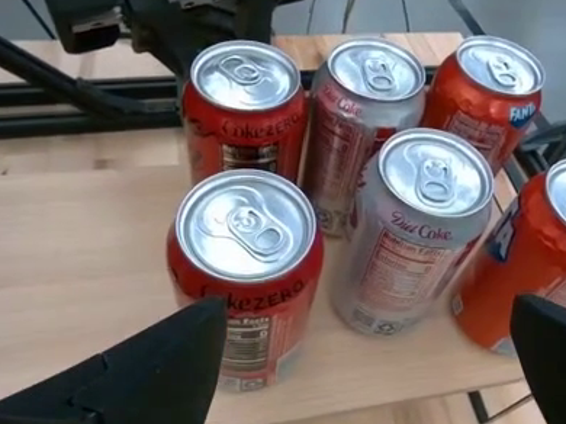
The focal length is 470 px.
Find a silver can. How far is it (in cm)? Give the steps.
Pixel: (418, 215)
Edge pixels: (349, 218), (469, 249)
Span in pixels = √((469 - 349)² + (249 - 218)²) = 124 px
Real span ≈ 5.8 cm
Depth = focal length × real span / span in pixels = 470 × 5.8 / 124 = 22.0 cm
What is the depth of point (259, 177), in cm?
19.5
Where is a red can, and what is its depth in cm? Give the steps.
Pixel: (244, 250)
Edge pixels: (178, 301), (323, 253)
Span in pixels = √((323 - 178)² + (301 - 253)²) = 153 px
Real span ≈ 6.0 cm
Depth = focal length × real span / span in pixels = 470 × 6.0 / 153 = 18.4 cm
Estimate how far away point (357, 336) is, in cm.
29.3
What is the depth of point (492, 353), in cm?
30.0
